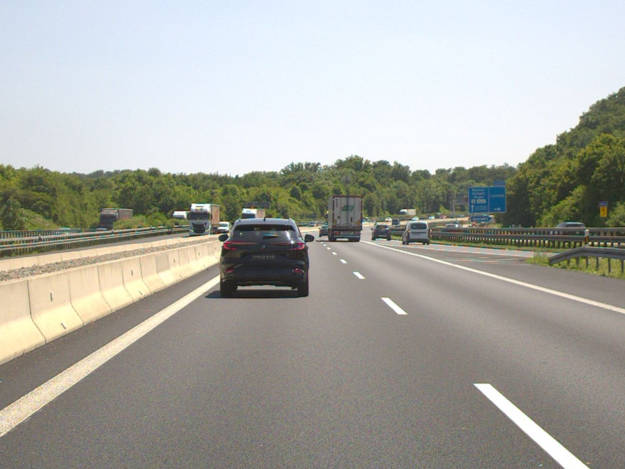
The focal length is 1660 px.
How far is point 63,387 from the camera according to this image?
15.0m

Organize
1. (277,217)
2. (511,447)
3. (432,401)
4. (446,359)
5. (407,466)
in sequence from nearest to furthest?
(407,466) < (511,447) < (432,401) < (446,359) < (277,217)

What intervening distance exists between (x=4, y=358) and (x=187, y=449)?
243 inches

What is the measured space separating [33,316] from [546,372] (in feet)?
20.9

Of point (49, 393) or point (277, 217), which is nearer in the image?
point (49, 393)

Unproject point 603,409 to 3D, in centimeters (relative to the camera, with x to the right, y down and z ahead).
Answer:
(235, 141, 1335)

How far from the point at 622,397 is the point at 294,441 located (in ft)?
13.3

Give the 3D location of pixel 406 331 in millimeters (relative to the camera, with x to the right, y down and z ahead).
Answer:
(1275, 1317, 22548)

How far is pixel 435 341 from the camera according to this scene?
68.5 feet

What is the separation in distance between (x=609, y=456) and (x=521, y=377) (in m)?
5.28

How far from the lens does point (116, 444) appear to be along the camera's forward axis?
11.1 meters

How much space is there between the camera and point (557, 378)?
52.5 ft

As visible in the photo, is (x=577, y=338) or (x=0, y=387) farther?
(x=577, y=338)

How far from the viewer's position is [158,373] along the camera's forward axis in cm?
1642

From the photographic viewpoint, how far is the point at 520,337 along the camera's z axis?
2154 centimetres

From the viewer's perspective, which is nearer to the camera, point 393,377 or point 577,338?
point 393,377

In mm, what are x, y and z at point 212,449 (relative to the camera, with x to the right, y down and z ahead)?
(-670, 1435, 11099)

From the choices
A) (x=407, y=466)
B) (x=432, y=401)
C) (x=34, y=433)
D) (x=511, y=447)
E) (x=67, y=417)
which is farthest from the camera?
(x=432, y=401)

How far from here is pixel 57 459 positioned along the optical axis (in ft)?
34.4

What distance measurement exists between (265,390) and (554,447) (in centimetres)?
422

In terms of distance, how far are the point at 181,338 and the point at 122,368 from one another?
4154 millimetres

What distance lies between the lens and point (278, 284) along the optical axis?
32091 mm

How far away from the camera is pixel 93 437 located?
1142 centimetres
